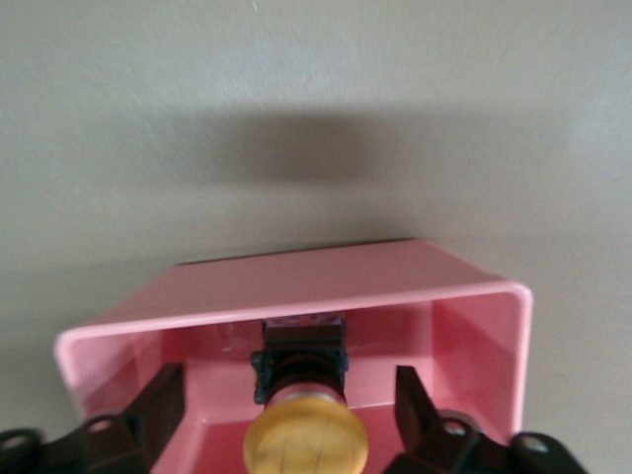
The side offset from the fingertips to the yellow button located at (301,434) works out to 0.5 centimetres right.
